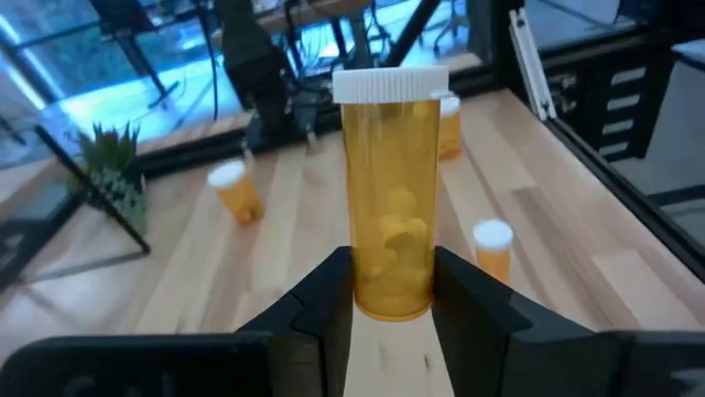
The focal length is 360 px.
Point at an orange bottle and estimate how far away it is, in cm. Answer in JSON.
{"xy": [389, 210], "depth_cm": 8.2}
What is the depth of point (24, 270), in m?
0.482
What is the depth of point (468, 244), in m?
0.326
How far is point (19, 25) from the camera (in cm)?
318.3
